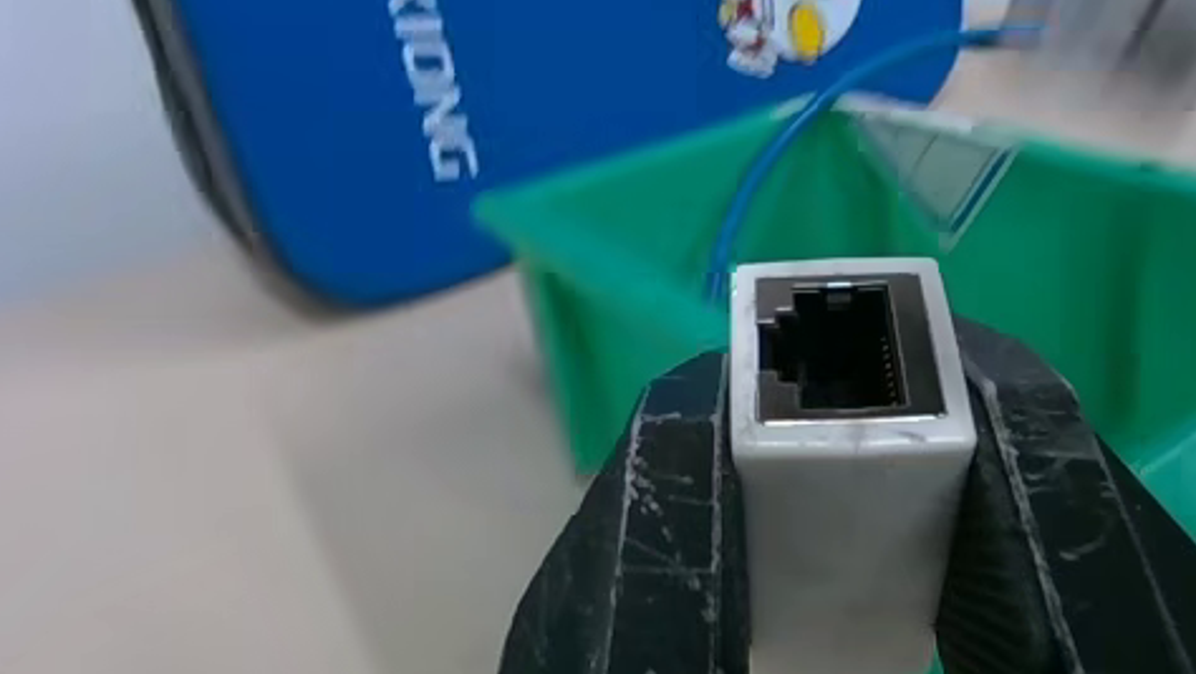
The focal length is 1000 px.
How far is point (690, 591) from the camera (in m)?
0.062
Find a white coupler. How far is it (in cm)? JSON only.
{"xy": [846, 427], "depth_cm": 7.3}
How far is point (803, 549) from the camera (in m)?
0.079
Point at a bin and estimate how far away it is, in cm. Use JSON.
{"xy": [1141, 339], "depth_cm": 21.1}
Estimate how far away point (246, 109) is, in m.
0.326
